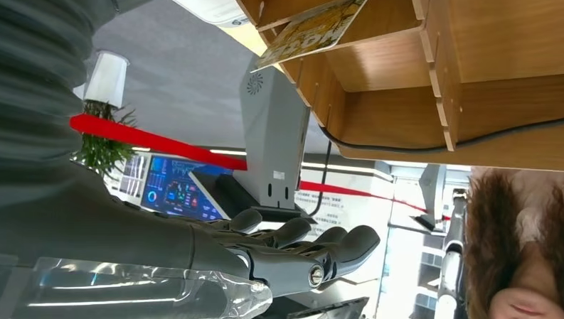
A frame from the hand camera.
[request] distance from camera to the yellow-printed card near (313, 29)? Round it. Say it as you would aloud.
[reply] Fourteen centimetres.
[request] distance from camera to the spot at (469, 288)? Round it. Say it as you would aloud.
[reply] Sixty-nine centimetres.
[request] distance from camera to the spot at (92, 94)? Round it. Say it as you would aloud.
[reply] Two hundred fifty-four centimetres.
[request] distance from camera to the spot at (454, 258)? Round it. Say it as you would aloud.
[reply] One hundred fifty-nine centimetres.
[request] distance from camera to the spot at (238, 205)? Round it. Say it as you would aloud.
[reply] One hundred three centimetres.
